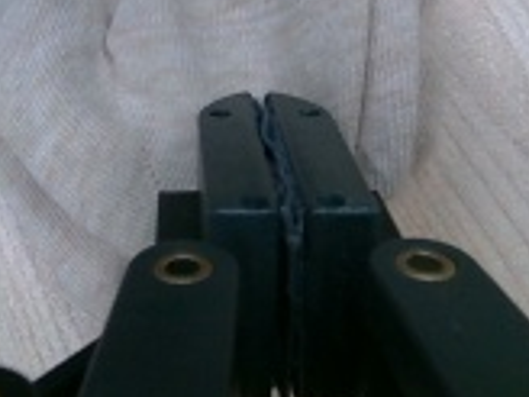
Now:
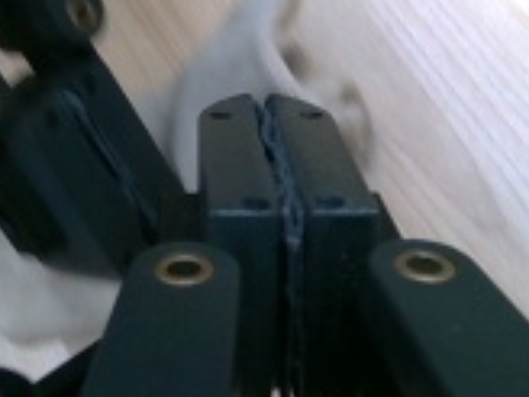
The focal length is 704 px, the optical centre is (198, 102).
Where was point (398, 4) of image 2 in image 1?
out of view
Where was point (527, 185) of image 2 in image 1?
out of view
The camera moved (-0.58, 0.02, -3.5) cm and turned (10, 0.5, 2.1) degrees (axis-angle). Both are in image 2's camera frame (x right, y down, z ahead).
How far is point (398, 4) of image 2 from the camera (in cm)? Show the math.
Match in image 1: out of view, so can't triangulate
Depth ~ 18.0 cm
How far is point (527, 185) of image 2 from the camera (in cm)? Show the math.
Match in image 1: out of view, so can't triangulate
Depth ~ 15.4 cm
